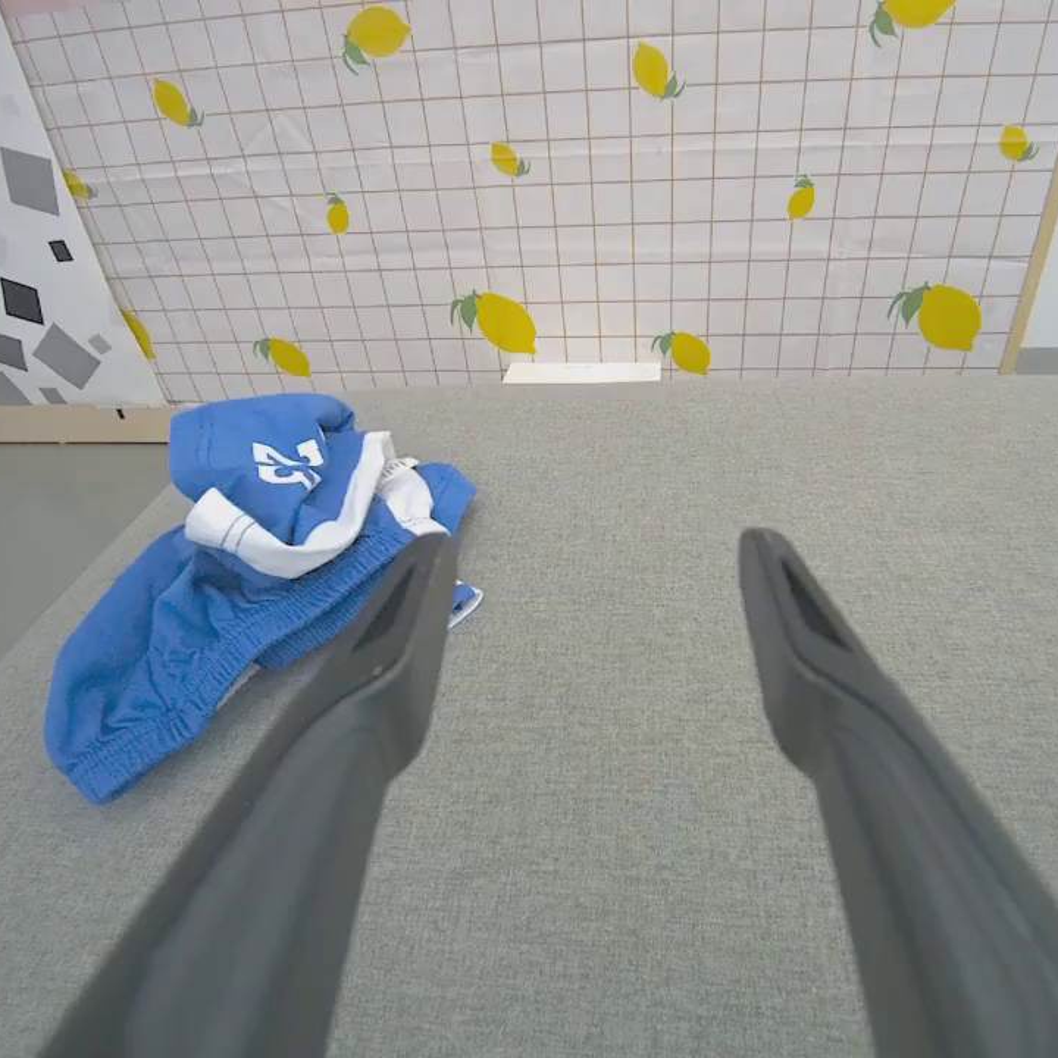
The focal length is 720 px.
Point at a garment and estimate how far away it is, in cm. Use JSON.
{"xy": [247, 585], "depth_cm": 28.5}
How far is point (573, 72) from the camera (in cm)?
81.0
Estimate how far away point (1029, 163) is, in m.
0.81
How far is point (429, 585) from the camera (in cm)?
9.8
